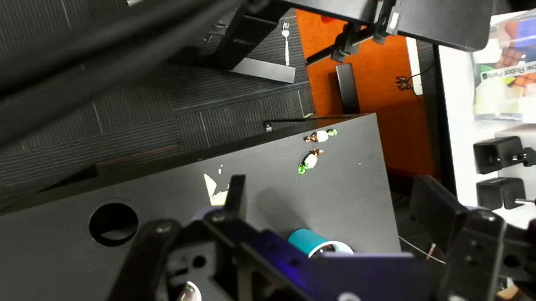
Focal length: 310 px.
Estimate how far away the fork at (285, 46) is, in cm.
135.8
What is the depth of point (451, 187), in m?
0.861
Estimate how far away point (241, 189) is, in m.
0.139
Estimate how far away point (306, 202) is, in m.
0.609
